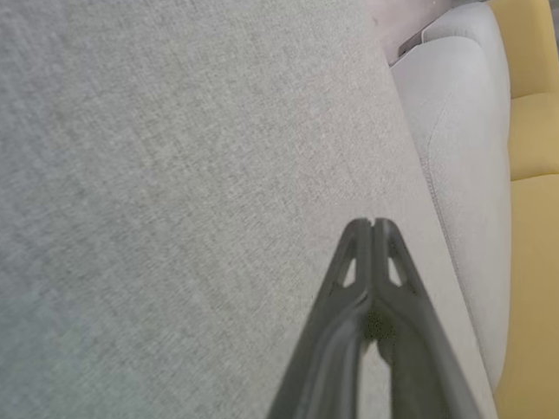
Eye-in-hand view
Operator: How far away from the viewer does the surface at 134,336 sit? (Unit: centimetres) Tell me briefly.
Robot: Looks like 14.3cm.
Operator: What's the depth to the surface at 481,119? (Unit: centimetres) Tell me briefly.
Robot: That's 91.9cm.
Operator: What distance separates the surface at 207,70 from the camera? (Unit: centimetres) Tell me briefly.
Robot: Its depth is about 18.2cm.
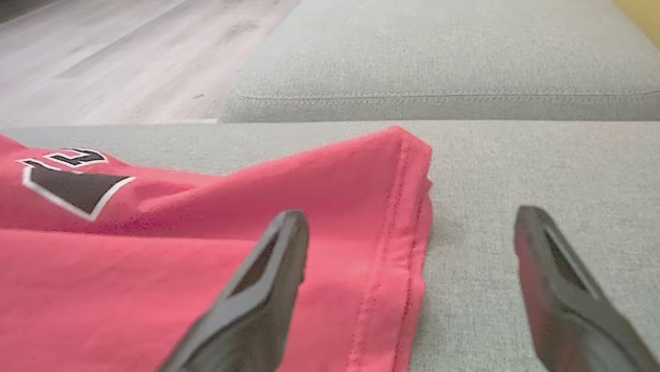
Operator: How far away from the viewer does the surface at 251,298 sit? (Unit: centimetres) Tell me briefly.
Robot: Looks like 8.7cm.
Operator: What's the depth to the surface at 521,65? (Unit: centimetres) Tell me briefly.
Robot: That's 54.9cm.
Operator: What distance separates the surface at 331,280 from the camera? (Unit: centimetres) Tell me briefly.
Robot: Its depth is about 22.9cm.
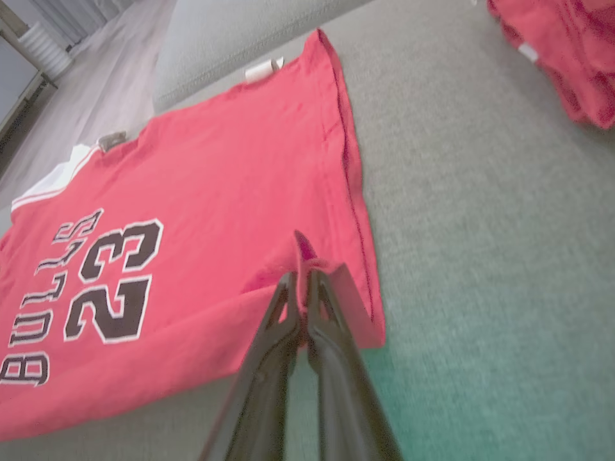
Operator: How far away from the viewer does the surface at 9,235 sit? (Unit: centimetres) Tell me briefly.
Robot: Looks like 33.6cm.
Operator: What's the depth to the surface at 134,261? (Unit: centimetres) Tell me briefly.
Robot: That's 21.9cm.
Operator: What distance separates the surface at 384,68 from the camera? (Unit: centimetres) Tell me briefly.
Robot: Its depth is about 23.7cm.
